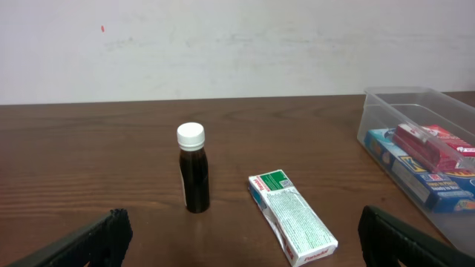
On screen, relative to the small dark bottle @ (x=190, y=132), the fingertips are lower.
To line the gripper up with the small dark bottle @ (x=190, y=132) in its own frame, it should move 5 centimeters to the left and 4 centimeters down.
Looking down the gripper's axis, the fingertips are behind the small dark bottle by 16 centimeters.
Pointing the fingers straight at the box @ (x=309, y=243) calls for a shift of 7 centimeters to the right and 13 centimeters down.
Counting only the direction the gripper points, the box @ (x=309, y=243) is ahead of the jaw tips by 10 centimeters.
